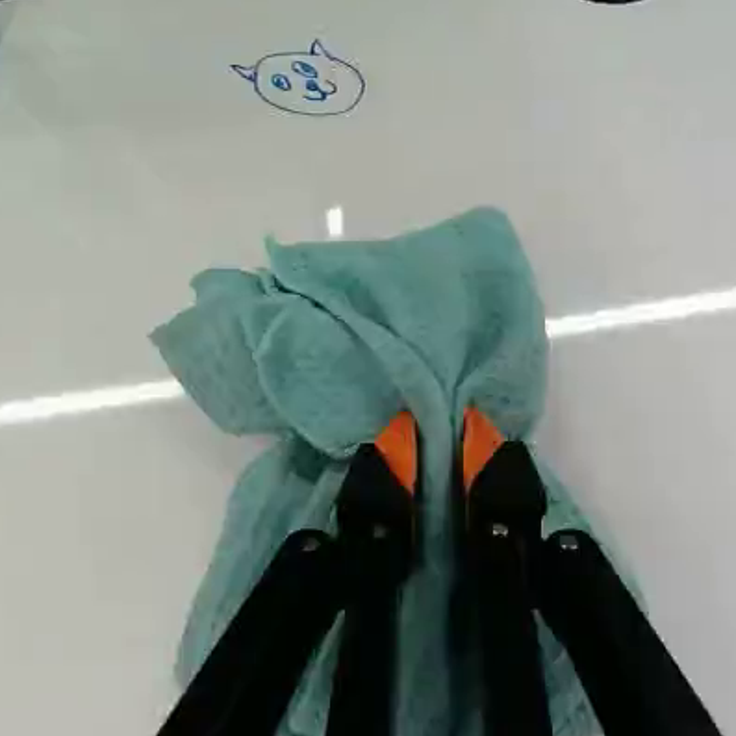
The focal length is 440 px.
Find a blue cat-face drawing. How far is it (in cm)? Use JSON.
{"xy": [310, 84], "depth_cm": 32.1}
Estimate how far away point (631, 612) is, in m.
0.104
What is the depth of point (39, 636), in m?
0.181
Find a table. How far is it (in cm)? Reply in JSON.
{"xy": [716, 431], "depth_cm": 21.5}
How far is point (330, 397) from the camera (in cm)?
18.2
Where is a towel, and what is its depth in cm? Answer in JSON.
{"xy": [419, 290], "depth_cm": 19.0}
